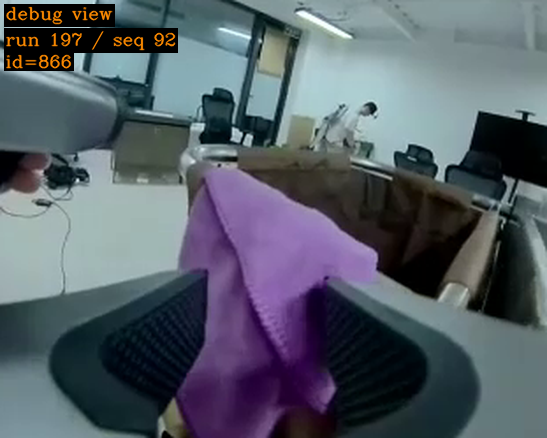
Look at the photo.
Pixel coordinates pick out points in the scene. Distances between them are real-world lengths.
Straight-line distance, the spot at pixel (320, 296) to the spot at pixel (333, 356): two centimetres.
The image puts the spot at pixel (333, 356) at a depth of ten centimetres.
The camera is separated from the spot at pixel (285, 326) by eleven centimetres.
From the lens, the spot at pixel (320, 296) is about eleven centimetres away.
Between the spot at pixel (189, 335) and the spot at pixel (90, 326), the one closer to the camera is the spot at pixel (90, 326).
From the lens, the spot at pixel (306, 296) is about eleven centimetres away.
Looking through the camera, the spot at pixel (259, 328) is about eleven centimetres away.
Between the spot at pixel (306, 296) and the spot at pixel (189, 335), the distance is five centimetres.
